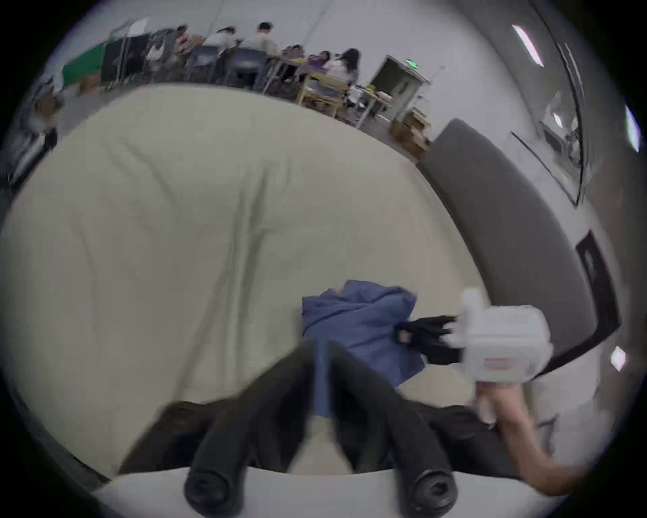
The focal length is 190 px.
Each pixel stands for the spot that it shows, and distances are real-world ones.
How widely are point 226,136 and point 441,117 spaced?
24.833 ft

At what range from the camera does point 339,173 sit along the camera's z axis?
0.550 m

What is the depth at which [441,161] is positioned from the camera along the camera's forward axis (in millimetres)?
1013

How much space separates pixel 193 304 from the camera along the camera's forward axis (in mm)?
207

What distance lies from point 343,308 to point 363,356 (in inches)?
2.44

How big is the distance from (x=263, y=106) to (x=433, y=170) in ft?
3.626

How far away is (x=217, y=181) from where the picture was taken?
327mm

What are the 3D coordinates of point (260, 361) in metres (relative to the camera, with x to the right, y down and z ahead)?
(-0.079, 0.127, 0.212)

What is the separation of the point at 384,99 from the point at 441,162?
7.052ft

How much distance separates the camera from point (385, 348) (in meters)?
0.261

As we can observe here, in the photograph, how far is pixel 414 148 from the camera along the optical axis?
432.0 centimetres

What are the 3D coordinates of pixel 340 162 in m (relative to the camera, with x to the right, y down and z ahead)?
(0.056, -0.336, 0.602)

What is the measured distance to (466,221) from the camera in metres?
0.846

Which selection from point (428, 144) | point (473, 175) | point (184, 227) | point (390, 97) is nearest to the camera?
point (184, 227)

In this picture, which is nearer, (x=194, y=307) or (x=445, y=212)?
(x=194, y=307)

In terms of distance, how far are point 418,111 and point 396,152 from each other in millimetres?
5744

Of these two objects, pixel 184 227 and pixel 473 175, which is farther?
pixel 473 175

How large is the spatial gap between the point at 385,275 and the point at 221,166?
1.420 ft

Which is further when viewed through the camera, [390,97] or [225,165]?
[390,97]

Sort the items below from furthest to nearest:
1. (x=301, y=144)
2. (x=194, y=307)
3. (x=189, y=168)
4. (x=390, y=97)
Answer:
(x=390, y=97)
(x=301, y=144)
(x=189, y=168)
(x=194, y=307)

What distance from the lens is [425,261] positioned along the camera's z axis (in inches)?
20.30

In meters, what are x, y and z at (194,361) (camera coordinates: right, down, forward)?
(-0.153, 0.120, 0.174)

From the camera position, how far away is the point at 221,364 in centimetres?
18.8
